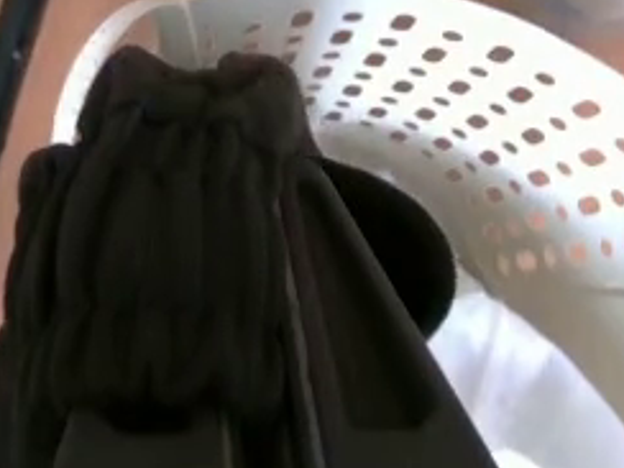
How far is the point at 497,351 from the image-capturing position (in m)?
0.57

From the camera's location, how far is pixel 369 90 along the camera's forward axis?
70.1 cm

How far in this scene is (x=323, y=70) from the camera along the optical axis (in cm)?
66.0

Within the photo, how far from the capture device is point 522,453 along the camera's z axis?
49.8 centimetres

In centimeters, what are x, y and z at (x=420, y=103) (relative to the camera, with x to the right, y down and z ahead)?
(8.6, -10.8, 70.4)

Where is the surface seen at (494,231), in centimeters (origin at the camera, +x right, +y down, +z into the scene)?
(15.7, -0.3, 77.1)

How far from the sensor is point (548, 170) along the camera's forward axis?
0.68m

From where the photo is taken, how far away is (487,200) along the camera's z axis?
764mm

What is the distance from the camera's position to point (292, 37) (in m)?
0.59

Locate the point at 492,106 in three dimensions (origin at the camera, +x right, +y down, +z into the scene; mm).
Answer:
(132, -97, 655)

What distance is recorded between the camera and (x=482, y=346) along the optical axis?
57.2 cm

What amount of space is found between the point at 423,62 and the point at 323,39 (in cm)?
8.1

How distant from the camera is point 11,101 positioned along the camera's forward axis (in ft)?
2.54
